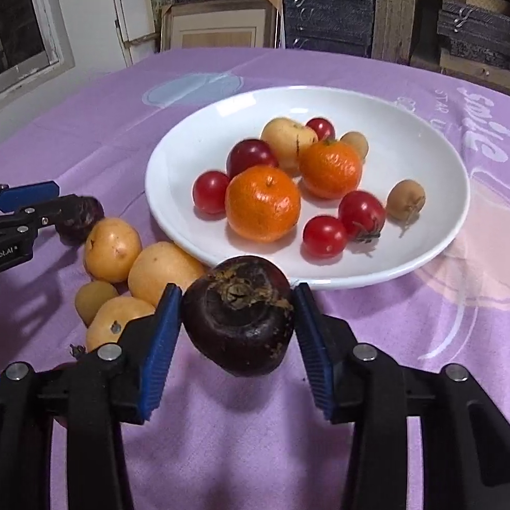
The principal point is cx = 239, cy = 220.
1. how far is the larger mangosteen from the camera along each axis (x right, y up, z backward)? give three numbers in millimeters.
(2, -38, -105)
